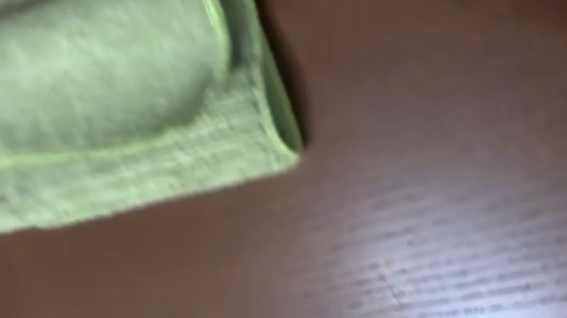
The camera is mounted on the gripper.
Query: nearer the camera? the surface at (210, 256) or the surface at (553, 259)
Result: The surface at (553, 259).
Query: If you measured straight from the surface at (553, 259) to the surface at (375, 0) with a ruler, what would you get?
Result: 10.1cm.
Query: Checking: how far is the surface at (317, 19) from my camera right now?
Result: 17.4cm.
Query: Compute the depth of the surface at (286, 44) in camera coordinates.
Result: 18.2cm.
